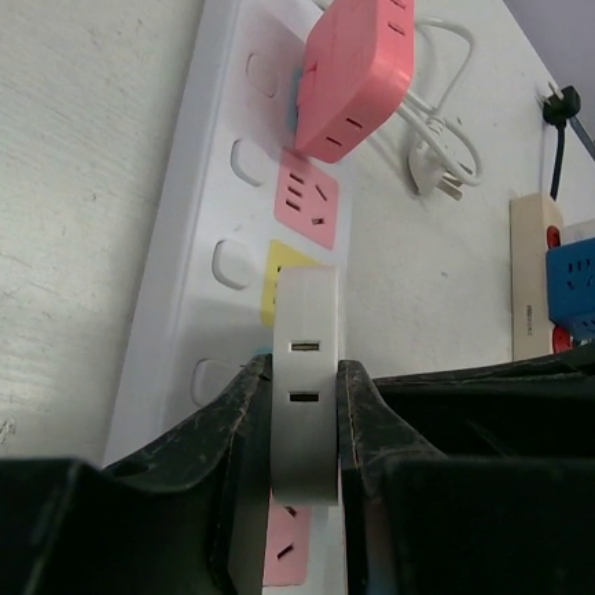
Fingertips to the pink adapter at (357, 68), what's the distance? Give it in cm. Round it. Around 11 cm, I'd say.
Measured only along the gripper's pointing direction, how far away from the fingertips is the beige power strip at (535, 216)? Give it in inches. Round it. That'd be 10 in.
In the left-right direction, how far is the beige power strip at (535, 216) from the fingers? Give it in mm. Maybe 175 mm right.
